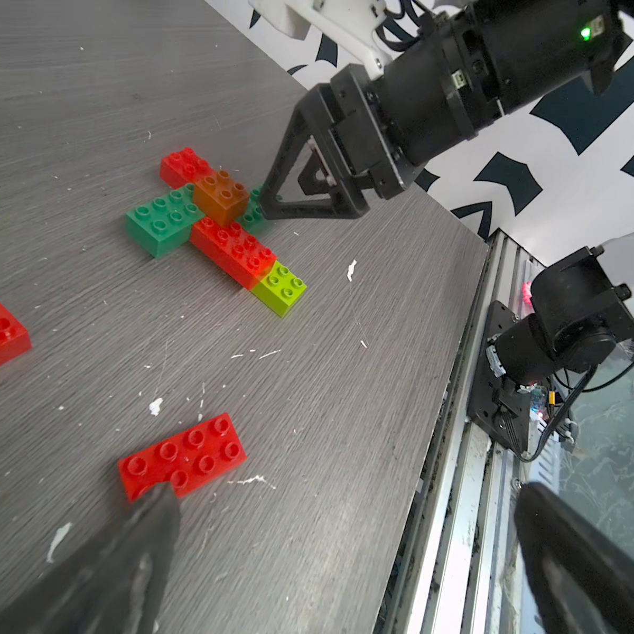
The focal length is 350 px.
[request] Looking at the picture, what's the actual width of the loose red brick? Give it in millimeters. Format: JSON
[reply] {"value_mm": 32}
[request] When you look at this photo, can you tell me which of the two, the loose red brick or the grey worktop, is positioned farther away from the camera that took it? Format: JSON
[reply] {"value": "grey worktop"}
